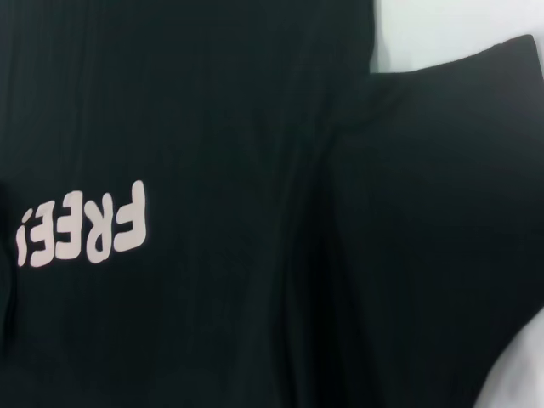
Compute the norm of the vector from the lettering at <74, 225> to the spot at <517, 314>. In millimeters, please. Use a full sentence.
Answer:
The real-world distance between the lettering at <74, 225> and the spot at <517, 314> is approximately 333 mm.
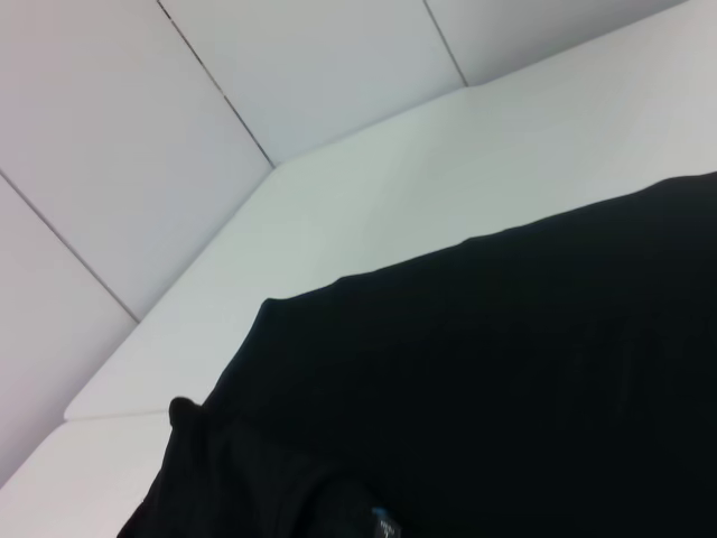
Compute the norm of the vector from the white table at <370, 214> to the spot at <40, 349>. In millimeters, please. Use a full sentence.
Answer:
The real-world distance between the white table at <370, 214> and the spot at <40, 349> is approximately 468 mm.
